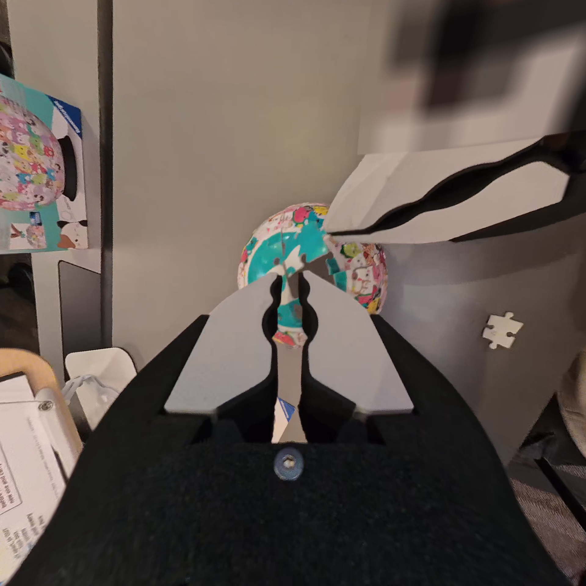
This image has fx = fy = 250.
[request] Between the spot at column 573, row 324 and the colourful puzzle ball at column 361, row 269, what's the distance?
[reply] Approximately 9.2 inches.
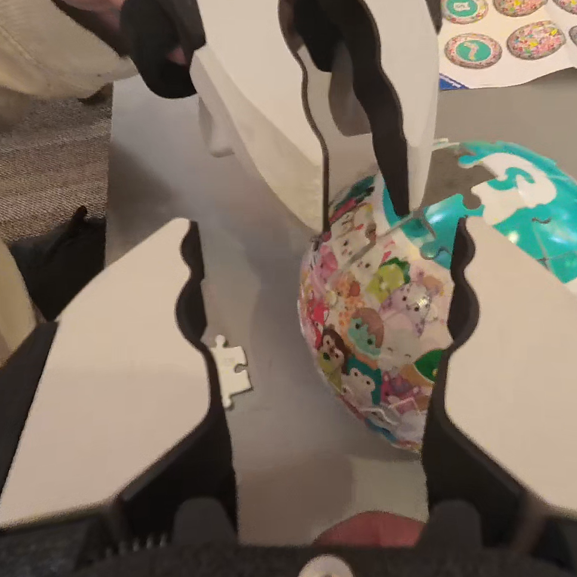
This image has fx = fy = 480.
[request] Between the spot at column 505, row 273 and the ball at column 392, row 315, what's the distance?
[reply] Approximately 2.1 inches.
